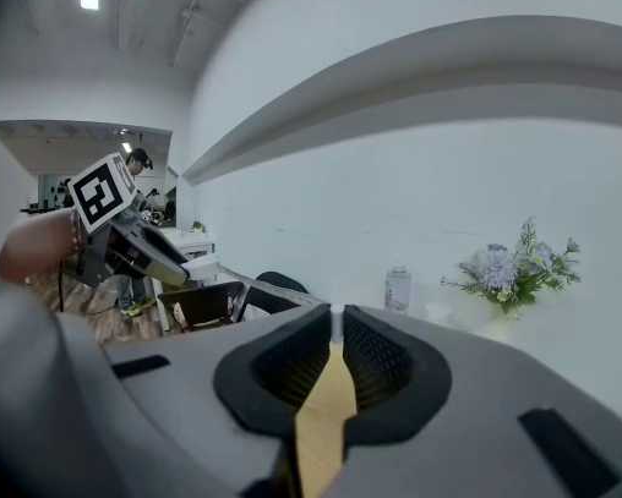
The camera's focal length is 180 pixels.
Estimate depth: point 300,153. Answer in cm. 68.6 cm, roughly.
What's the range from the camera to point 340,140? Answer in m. It's about 0.541 m away.
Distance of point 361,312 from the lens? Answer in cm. That's 10.0 cm.
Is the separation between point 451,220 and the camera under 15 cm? No.
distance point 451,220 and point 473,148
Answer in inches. Somewhere around 7.2 in.
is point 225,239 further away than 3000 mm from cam No.
